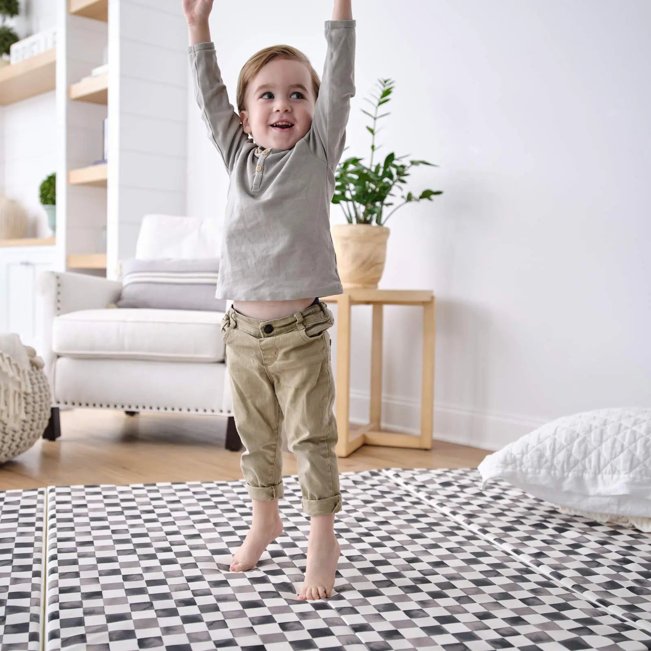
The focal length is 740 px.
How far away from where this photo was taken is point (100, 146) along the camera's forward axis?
381 cm

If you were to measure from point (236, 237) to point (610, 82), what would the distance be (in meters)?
1.39

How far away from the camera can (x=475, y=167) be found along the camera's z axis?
2.43 metres

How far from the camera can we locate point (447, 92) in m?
2.51

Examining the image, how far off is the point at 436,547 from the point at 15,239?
12.5 feet

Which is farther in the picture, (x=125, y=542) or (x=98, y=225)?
(x=98, y=225)

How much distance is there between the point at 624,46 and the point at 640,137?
0.26 metres

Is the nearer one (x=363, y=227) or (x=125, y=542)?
(x=125, y=542)

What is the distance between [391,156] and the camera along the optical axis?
2.30 meters

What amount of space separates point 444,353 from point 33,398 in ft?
4.34

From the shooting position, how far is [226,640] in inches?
38.4

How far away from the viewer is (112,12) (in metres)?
3.47

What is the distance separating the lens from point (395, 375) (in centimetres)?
272

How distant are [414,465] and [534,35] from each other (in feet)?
4.42

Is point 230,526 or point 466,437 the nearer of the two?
point 230,526

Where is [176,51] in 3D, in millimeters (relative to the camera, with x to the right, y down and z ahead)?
(-739, -1360, 3678)

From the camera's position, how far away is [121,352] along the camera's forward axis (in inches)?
89.5

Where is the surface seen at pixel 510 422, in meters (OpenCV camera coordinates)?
(0.59, 0.31, 2.36)

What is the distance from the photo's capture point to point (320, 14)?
117 inches

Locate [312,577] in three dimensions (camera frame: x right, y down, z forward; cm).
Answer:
(-2, 39, 115)

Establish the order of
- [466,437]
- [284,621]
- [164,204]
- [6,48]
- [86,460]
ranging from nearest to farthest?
1. [284,621]
2. [86,460]
3. [466,437]
4. [164,204]
5. [6,48]

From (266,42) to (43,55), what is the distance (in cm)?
145

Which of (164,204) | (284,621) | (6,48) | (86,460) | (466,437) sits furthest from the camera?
(6,48)
